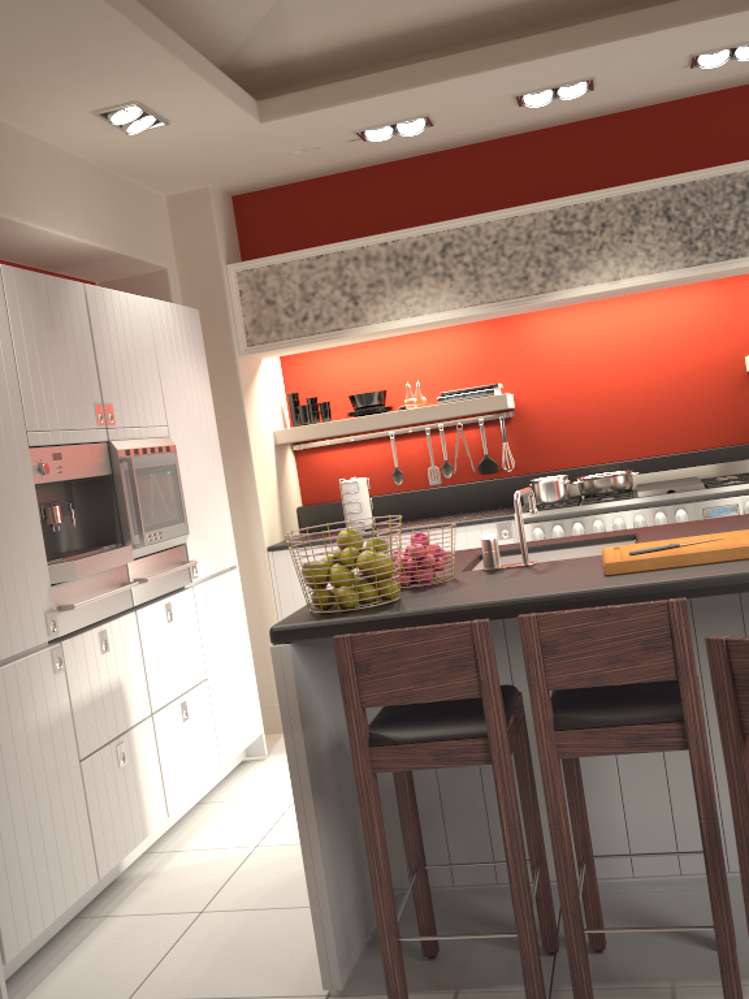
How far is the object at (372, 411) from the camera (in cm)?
680.1
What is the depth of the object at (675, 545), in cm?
323.0
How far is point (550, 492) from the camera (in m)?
6.023
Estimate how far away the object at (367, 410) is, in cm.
680.0
